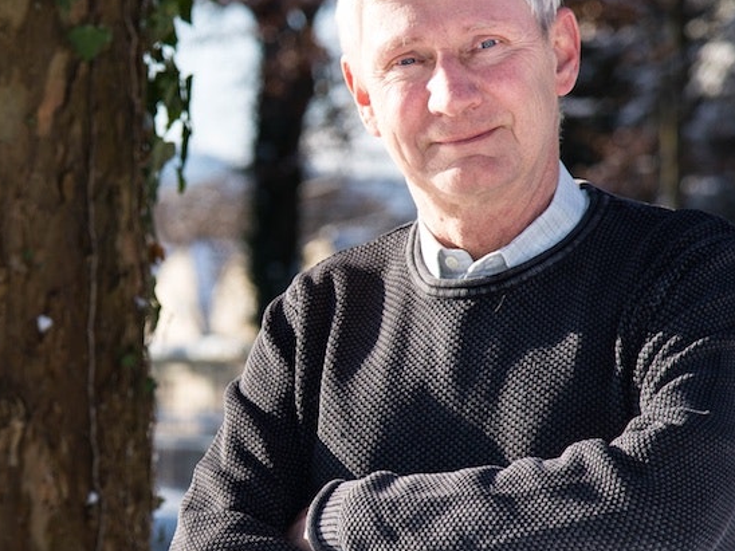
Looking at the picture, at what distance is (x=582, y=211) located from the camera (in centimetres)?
238

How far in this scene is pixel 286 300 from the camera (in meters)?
2.54

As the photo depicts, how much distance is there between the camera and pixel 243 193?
75.9 ft

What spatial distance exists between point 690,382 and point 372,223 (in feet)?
70.9

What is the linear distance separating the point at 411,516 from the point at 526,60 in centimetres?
63

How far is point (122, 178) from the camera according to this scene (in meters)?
3.02

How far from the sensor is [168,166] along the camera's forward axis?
350cm

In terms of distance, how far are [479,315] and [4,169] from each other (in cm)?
90

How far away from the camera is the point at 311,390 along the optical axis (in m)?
2.48

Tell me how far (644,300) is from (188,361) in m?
20.8

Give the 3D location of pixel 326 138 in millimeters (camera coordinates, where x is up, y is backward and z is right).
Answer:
(1619, -20416, -488)

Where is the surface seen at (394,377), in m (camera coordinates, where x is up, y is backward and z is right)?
(-0.14, -2.36, 0.04)

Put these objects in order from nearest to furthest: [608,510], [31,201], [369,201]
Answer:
[608,510] → [31,201] → [369,201]

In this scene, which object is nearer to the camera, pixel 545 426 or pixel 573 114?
pixel 545 426

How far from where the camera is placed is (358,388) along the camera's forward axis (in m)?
2.39

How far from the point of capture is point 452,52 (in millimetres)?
2301

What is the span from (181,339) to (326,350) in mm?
52706

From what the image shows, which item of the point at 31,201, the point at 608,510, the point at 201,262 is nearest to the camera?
the point at 608,510

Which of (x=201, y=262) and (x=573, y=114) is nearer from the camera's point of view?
(x=573, y=114)

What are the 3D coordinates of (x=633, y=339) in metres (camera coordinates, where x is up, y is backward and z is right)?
(-0.08, -2.25, 0.34)

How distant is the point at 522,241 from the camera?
2338 mm

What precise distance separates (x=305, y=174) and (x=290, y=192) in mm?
265

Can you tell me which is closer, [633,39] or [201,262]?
[633,39]
